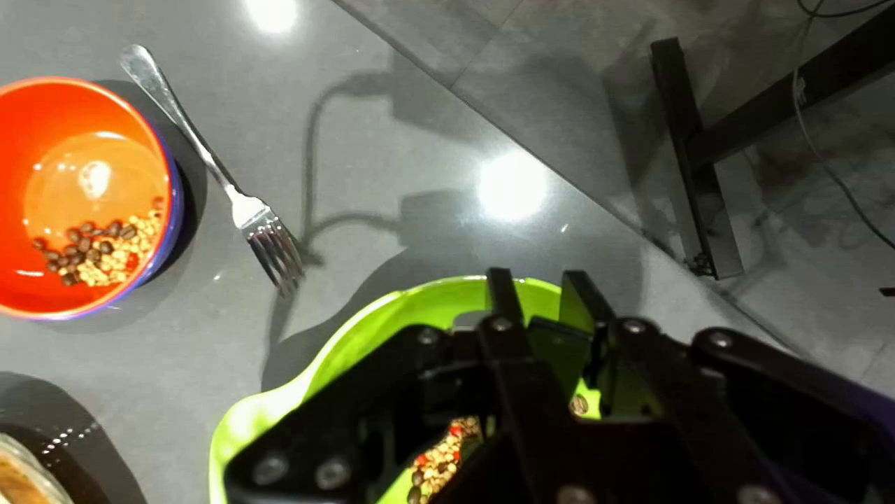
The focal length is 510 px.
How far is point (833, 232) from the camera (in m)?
1.27
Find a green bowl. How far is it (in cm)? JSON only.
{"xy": [389, 316], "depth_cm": 26.6}
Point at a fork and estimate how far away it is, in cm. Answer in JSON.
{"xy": [266, 233], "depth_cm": 34.3}
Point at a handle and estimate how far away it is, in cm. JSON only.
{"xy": [138, 61], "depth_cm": 35.4}
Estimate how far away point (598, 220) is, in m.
0.34
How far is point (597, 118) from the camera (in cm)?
127.2
